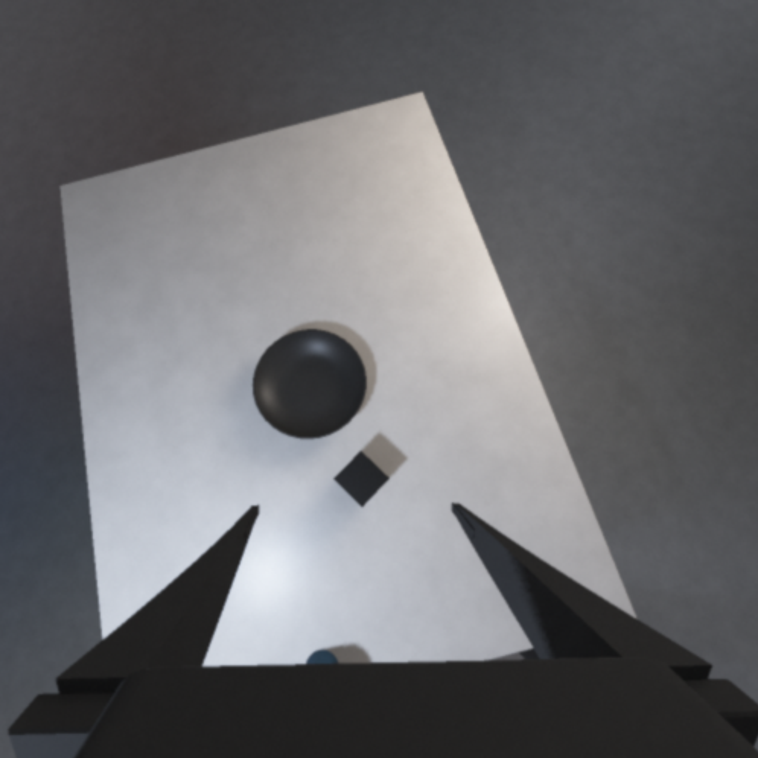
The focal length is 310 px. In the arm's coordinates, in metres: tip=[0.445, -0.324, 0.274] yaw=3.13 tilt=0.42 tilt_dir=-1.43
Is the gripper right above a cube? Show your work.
Cube: pixel (361, 478)
Where the gripper would land: (354, 491)
Error right in the picture ≈ 0.010 m
Error up in the picture ≈ 0.016 m
Picture right, in the arm's axes = (cos(yaw), sin(yaw)) = (cos(3.13), sin(3.13)) = (-1.000, 0.012)
Picture up, in the arm's axes = (-sin(yaw), cos(yaw)) = (-0.012, -1.000)
Move = error right · picture right + error up · picture up = 0.010 · (-1.000, 0.012) + 0.016 · (-0.012, -1.000) = (-0.010, -0.016) m
Goal = tip + move = (0.445, -0.324) + (-0.010, -0.016) = (0.435, -0.340) m
Distance to move = √((-0.010)² + (-0.016)²) = 0.019 m
Lined up (within 0.02 m)? 0.019 < 0.02, so yes
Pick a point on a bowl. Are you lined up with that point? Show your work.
Bowl: pixel (309, 384)
Where the gripper would land: (354, 491)
Error right in the picture ≈ -0.070 m
Error up in the picture ≈ 0.166 m
Picture right, in the arm's axes = (cos(yaw), sin(yaw)) = (cos(3.13), sin(3.13)) = (-1.000, 0.012)
Picture up, in the arm's axes = (-sin(yaw), cos(yaw)) = (-0.012, -1.000)
Move = error right · picture right + error up · picture up = -0.070 · (-1.000, 0.012) + 0.166 · (-0.012, -1.000) = (0.068, -0.167) m
Goal = tip + move = (0.445, -0.324) + (0.068, -0.167) = (0.513, -0.491) m
Distance to move = √(0.068² + (-0.167)²) = 0.180 m
Lined up (within 0.02 m)? 0.180 ≥ 0.02, so no
